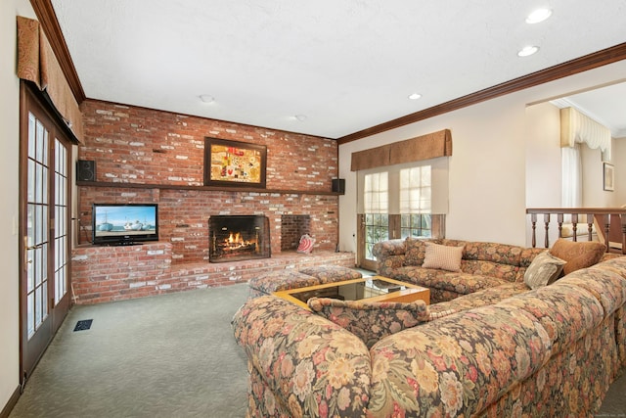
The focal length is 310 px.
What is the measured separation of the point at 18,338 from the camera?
1.96m

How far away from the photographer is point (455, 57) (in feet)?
9.92

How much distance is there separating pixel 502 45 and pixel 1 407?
4.45 meters

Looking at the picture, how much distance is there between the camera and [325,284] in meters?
3.17

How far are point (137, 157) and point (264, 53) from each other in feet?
9.19

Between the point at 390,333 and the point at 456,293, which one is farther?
the point at 456,293

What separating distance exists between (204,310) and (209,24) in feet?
9.61

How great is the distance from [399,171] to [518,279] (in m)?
2.48

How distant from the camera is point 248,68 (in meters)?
3.28

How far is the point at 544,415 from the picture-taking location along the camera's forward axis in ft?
4.50

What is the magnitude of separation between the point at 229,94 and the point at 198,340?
9.77 feet

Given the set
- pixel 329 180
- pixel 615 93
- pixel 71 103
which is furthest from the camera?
pixel 329 180

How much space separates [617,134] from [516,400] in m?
7.33

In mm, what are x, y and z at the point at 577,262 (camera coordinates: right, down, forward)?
(2374, 483, 2756)

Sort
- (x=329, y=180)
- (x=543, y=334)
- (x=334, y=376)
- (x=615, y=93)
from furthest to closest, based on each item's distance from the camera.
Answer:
(x=329, y=180) > (x=615, y=93) > (x=543, y=334) > (x=334, y=376)

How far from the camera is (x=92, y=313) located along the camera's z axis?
347 centimetres

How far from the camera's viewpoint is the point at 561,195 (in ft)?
15.2

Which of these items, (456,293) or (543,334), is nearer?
(543,334)

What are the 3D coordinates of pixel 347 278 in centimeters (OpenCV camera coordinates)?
(38, 76, 336)

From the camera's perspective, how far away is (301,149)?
6129 mm

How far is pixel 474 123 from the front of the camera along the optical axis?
13.4ft

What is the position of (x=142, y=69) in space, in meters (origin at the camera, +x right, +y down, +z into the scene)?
(-1.86, -1.52, 3.34)
